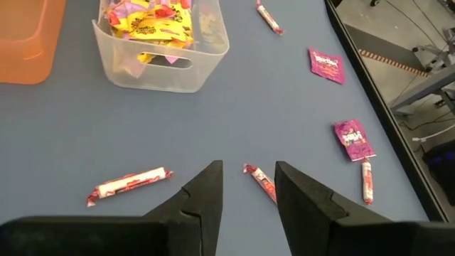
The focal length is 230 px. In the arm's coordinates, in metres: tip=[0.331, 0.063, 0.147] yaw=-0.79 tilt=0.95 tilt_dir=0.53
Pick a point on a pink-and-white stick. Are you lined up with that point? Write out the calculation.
Pink-and-white stick: pixel (260, 182)
Spot straight below the gripper: (189, 222)
Error right in the picture: about 0.084 m
Error up in the picture: about 0.052 m
Picture right, in the arm's axes = (cos(yaw), sin(yaw)) = (cos(-0.79), sin(-0.79)) = (0.704, -0.710)
Picture up, in the arm's axes = (-sin(yaw), cos(yaw)) = (0.710, 0.704)
Move = error right * picture right + error up * picture up = 0.084 * (0.704, -0.710) + 0.052 * (0.710, 0.704) = (0.096, -0.023) m
Target = tip + move = (0.331, 0.063) + (0.096, -0.023) = (0.427, 0.040) m
Distance to move = sqrt(0.096^2 + (-0.023)^2) = 0.099 m
Lined up (within 0.02 m)? 0.099 >= 0.02, so no
